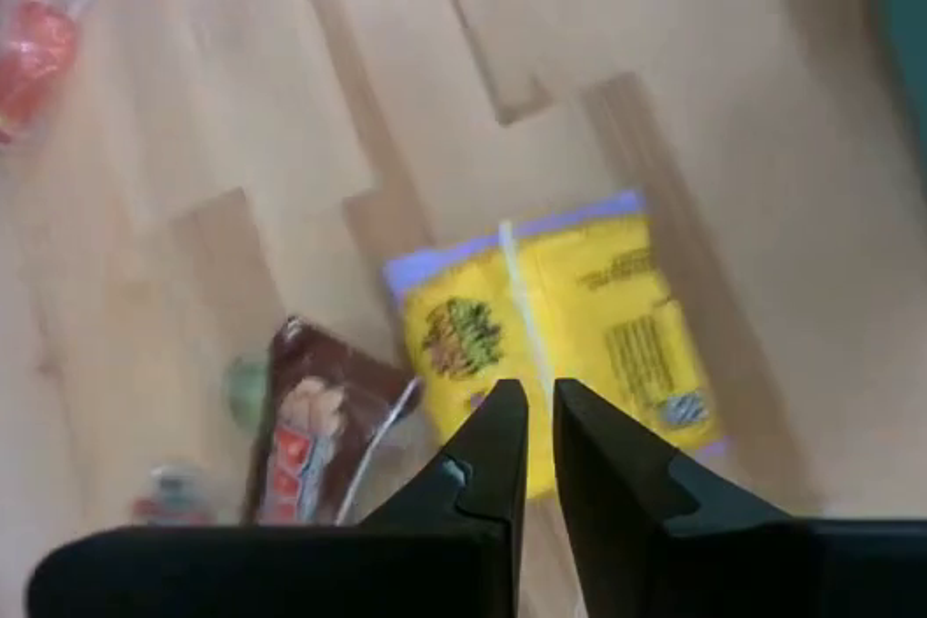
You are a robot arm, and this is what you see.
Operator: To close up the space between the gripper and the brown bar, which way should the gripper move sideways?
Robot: Left
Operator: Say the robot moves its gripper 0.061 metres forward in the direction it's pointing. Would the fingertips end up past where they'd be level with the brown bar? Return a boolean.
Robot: True
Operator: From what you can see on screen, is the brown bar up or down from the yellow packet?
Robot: Down
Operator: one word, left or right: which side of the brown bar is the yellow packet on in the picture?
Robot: Right
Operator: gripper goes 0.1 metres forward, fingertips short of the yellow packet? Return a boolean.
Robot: False
